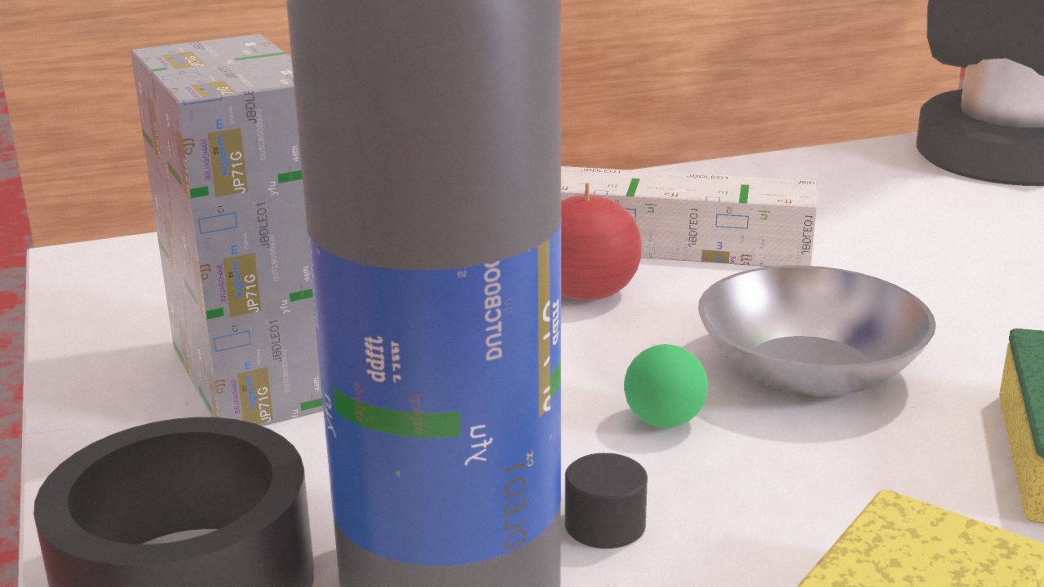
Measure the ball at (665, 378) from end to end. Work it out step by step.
True span ≈ 3.9 cm
Opposite edges: (665, 344), (665, 427)
Span in pixels = 427 − 344 = 83 px
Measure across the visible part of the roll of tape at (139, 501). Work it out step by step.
True span ≈ 10.1 cm
Opposite edges: (34, 501), (307, 501)
Span in pixels = 307 − 34 = 273 px
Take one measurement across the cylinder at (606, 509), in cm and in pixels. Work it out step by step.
True span ≈ 4.0 cm
Opposite edges: (606, 452), (606, 548)
Span in pixels = 548 − 452 = 96 px
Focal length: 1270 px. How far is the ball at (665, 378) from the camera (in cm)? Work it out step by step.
Depth = focal length × true span / span in pixels = 1270 × 3.9 / 83 = 59.7 cm
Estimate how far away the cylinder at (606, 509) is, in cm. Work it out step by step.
Depth = focal length × true span / span in pixels = 1270 × 4.0 / 96 = 52.9 cm
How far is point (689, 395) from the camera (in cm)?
58.9
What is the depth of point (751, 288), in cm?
69.1
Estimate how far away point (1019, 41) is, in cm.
87.6
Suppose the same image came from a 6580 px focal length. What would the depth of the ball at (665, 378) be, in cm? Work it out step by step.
Depth = focal length × true span / span in pixels = 6580 × 3.9 / 83 = 309.2 cm
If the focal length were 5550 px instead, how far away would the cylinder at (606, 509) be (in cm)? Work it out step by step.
Depth = focal length × true span / span in pixels = 5550 × 4.0 / 96 = 231.2 cm
